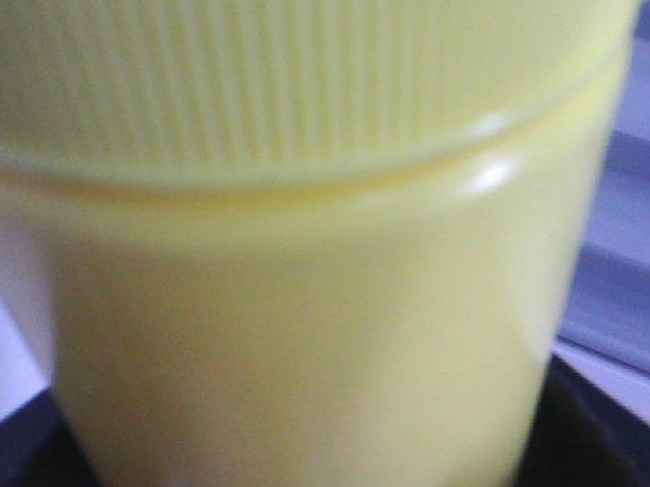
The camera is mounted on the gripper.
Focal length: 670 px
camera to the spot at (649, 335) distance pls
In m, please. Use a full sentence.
The camera sees the spot at (649, 335) at a depth of 0.95 meters.
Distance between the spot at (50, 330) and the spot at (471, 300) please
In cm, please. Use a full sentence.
Between the spot at (50, 330) and the spot at (471, 300), the distance is 4 centimeters.
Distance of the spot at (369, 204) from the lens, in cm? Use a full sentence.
Relative to the camera, the spot at (369, 204) sits at a depth of 5 centimeters.
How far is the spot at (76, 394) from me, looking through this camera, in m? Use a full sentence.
The camera sees the spot at (76, 394) at a depth of 0.07 meters.
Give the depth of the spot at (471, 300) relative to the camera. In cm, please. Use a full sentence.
The spot at (471, 300) sits 6 centimeters from the camera.
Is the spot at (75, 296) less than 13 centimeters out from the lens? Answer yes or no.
Yes
